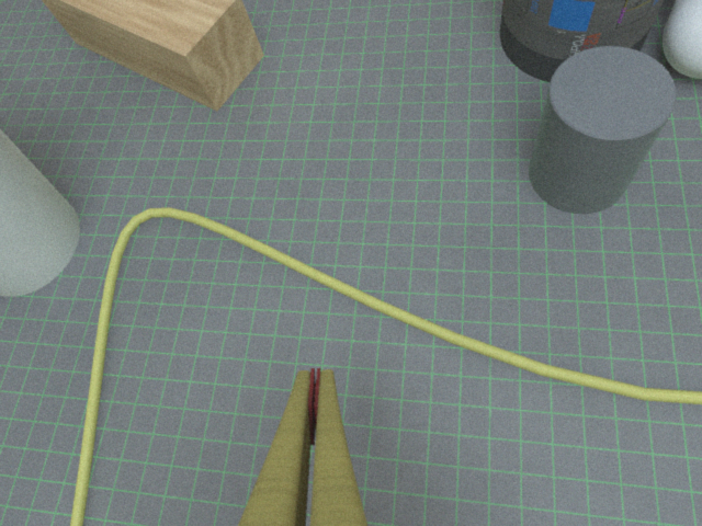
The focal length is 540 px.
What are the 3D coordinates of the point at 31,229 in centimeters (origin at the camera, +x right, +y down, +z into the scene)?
(-12.9, -1.4, 21.8)

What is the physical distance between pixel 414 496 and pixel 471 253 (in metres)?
0.094

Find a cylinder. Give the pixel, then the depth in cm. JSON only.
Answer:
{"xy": [599, 127], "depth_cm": 17.4}

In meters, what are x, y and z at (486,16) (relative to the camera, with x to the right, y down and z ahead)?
(0.067, -0.121, 0.266)

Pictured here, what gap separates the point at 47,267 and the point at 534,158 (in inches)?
8.32

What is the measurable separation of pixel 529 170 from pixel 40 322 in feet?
0.724

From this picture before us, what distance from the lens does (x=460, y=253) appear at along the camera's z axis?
0.715 feet

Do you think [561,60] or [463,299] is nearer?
[463,299]

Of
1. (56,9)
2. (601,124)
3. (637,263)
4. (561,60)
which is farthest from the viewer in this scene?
(56,9)

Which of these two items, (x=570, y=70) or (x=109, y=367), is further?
(x=109, y=367)

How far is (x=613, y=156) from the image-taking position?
18.0cm

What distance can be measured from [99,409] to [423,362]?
0.130 metres

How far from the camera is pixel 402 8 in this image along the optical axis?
0.277 m

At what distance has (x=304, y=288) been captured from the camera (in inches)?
8.76

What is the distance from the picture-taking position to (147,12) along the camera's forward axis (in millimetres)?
248

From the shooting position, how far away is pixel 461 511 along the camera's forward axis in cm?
18.1

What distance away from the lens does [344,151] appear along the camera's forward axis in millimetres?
247

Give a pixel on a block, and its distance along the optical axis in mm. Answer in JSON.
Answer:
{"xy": [169, 41], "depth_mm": 238}

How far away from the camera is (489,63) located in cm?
25.4
